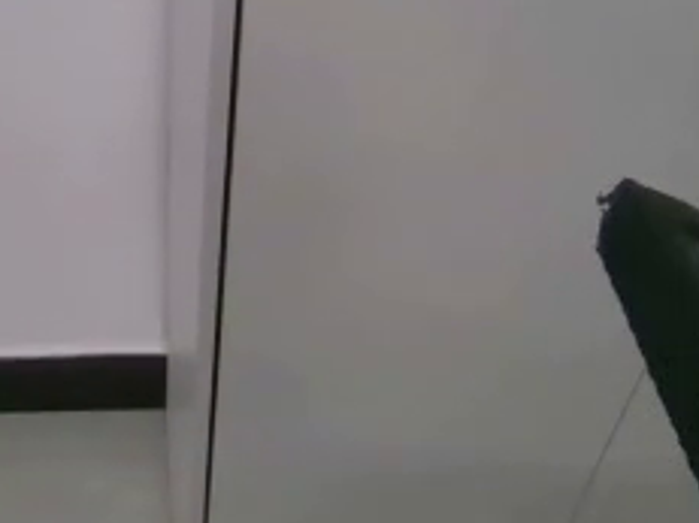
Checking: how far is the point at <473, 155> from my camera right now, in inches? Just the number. 16.0
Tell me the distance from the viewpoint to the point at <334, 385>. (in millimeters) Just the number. 484
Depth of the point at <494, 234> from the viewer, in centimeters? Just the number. 43.7
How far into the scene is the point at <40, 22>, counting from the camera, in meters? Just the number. 0.575
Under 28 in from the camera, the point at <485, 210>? yes
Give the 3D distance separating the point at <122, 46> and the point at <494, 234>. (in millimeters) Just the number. 283
